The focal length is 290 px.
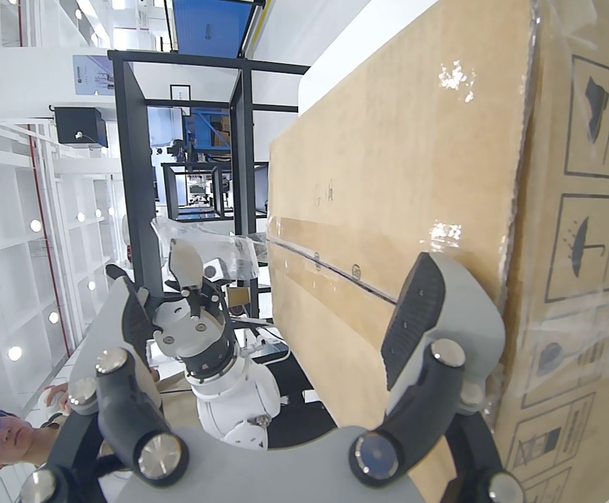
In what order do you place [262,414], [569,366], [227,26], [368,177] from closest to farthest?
[569,366] → [368,177] → [262,414] → [227,26]

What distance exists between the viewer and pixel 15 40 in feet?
9.75

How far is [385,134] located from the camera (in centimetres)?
13.9

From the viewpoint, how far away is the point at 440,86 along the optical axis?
10.4 centimetres

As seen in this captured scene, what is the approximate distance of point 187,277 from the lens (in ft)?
0.98

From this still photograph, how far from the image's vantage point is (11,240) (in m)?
3.52

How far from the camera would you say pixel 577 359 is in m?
0.10

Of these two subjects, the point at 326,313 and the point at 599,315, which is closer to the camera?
the point at 599,315

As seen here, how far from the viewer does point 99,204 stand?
196.33 inches

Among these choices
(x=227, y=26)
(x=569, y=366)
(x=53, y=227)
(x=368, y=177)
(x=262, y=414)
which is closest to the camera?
(x=569, y=366)

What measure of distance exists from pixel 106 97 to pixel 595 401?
12.533 feet

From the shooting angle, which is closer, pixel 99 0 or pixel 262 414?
pixel 262 414

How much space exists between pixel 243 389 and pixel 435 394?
34.1cm

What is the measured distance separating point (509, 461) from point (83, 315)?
19.605 feet

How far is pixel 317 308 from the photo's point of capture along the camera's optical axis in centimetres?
24.4

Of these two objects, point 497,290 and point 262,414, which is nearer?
point 497,290

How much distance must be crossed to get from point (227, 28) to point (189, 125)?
3.929 feet

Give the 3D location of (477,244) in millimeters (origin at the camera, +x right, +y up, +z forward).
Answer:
(57, 1, 98)

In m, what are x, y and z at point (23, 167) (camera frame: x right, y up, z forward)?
(-4.033, 1.184, 3.756)

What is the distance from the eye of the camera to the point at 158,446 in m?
0.05

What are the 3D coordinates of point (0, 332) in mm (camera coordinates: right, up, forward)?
(-3768, -1021, 3231)

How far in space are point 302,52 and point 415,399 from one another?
273.3 centimetres

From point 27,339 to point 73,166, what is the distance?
8.328ft
